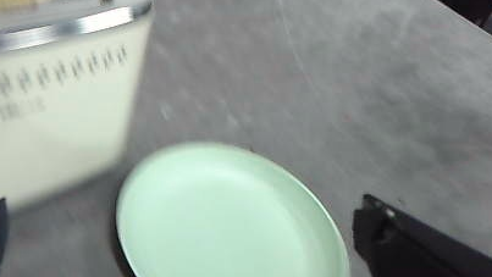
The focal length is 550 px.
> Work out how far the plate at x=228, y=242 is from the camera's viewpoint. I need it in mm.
approx. 489 millimeters
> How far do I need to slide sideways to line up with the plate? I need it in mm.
39 millimeters to the right
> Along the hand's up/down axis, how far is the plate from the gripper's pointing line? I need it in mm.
215 millimeters down
